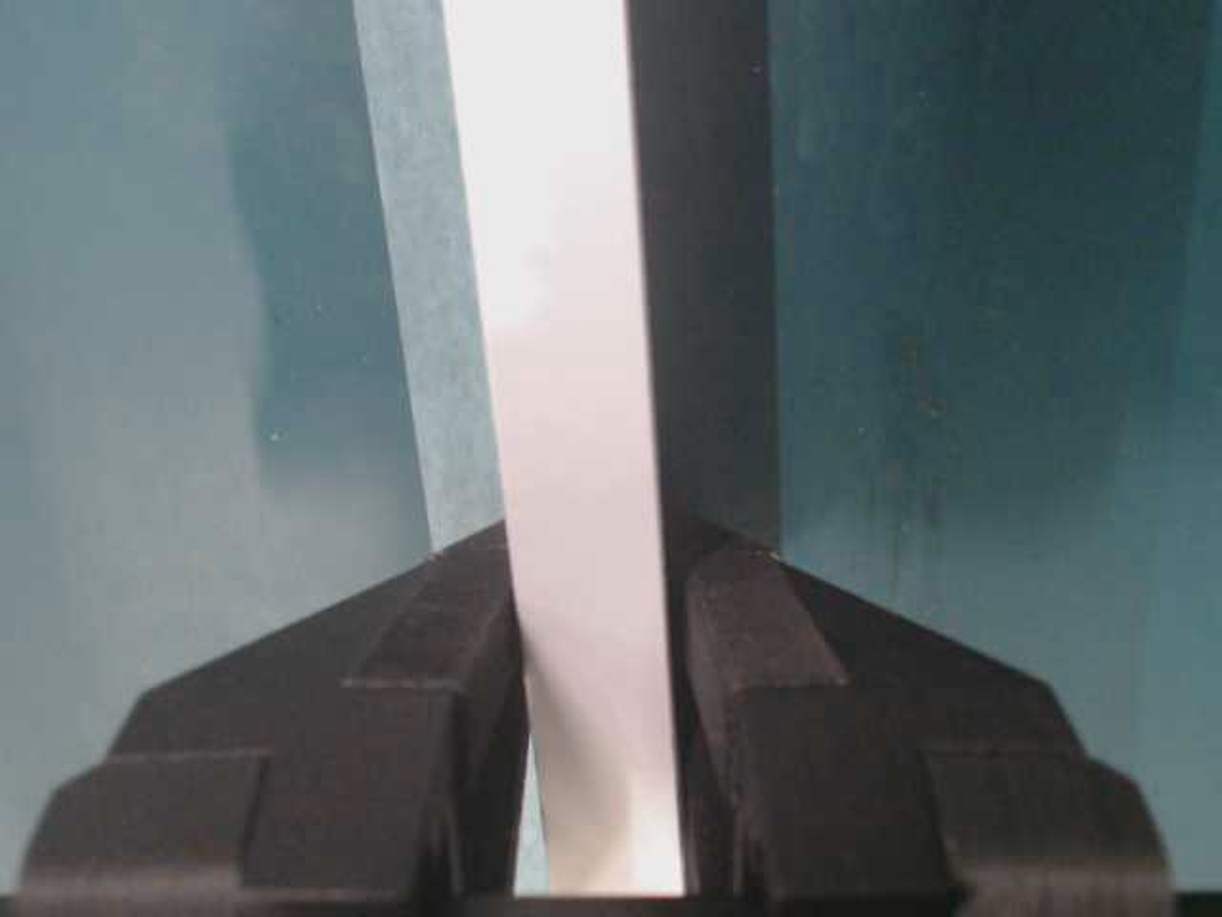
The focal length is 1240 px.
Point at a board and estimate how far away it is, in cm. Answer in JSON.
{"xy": [566, 342], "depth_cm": 11.1}
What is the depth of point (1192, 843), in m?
0.189
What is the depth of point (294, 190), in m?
0.154
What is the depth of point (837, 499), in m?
0.168
